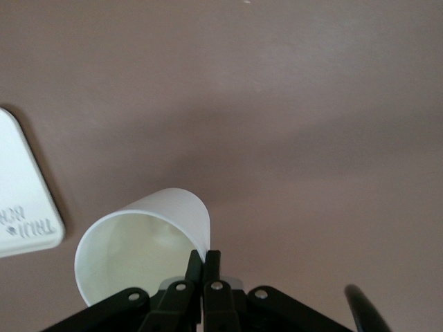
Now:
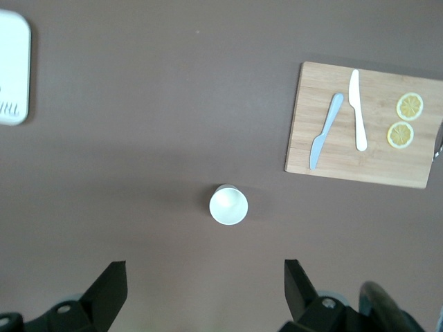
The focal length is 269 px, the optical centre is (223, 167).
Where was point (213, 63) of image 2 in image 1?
[293, 47]
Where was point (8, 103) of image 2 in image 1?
[37, 221]
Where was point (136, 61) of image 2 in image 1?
[169, 99]
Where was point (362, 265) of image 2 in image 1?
out of view
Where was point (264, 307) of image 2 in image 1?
out of view
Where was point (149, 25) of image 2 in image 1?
[166, 34]
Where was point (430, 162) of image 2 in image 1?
out of view
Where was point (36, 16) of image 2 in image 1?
[14, 98]
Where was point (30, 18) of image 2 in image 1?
[8, 104]
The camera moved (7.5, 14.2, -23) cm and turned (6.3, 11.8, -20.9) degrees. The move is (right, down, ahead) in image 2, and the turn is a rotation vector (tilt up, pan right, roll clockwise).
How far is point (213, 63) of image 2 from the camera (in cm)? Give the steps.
Match in image 1: (293, 47)
Lens distortion: small
Without the rotation = (293, 47) rotated by (-6.3, -11.8, 20.9) degrees = (265, 105)
Shift in x = 265 - 213 = 52 px
Pixels from centre = 265 - 223 = 42 px
Depth = (focal length × move right - pixels from centre × move ahead) / shift = (269 × 7.5 - 42 × (-23)) / 52 = (2017.5 - (-966)) / 52 = 2983.5 / 52 = 57.4 cm
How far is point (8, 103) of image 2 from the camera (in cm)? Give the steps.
Match in image 1: (37, 221)
Lens distortion: small
Without the rotation = (37, 221) rotated by (-6.3, -11.8, 20.9) degrees = (-79, 168)
Shift in x = -79 - 8 = -87 px
Pixels from centre = -79 - 223 = -302 px
Depth = (focal length × move right - pixels from centre × move ahead) / shift = (269 × 7.5 - (-302) × (-23)) / (-87) = (2017.5 - 6946) / (-87) = -4928.5 / (-87) = 56.6 cm
